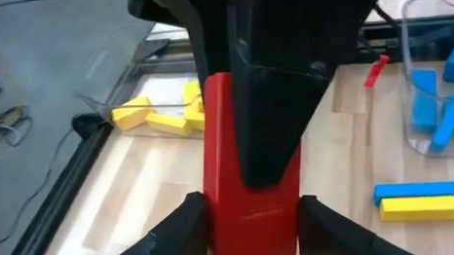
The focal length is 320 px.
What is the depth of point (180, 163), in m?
0.466
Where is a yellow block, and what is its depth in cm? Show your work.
Location: (436, 207)
Opposite edges: (424, 196), (425, 220)
Span in the image = sqrt((425 - 424)^2 + (220 - 196)^2) = 24 px
Actual span: about 2.5 cm
Depth = focal length * actual span / span in the image = 320 * 2.5 / 24 = 33.3 cm
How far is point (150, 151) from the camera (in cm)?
49.7
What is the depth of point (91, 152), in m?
0.519
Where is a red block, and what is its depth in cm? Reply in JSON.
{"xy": [252, 213], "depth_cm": 9.7}
